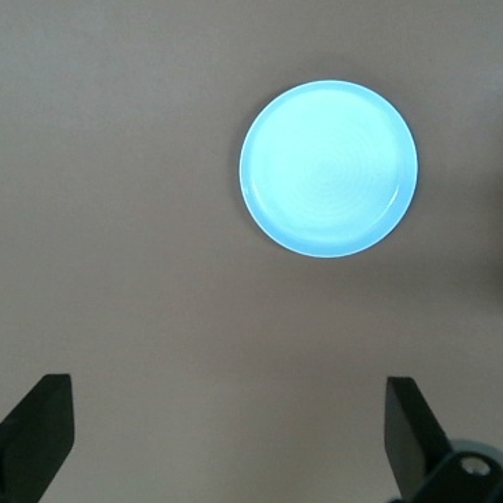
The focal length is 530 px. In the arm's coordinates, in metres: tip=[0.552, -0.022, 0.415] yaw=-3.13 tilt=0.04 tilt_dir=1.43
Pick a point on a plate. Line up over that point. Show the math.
Plate: at (329, 165)
Where the gripper would land: (254, 217)
Error right in the image ~ 0.081 m
Error up in the image ~ 0.053 m
Image right, in the arm's axes = (cos(yaw), sin(yaw)) = (cos(-3.13), sin(-3.13)) = (-1.000, -0.012)
Image up, in the arm's axes = (-sin(yaw), cos(yaw)) = (0.012, -1.000)
Move = error right * image right + error up * image up = 0.081 * (-1.000, -0.012) + 0.053 * (0.012, -1.000) = (-0.080, -0.054) m
New position = tip + move = (0.552, -0.022) + (-0.080, -0.054) = (0.472, -0.076) m
Distance to move = sqrt((-0.080)**2 + (-0.054)**2) = 0.097 m
Already lined up (within 0.02 m)? 0.097 >= 0.02, so no
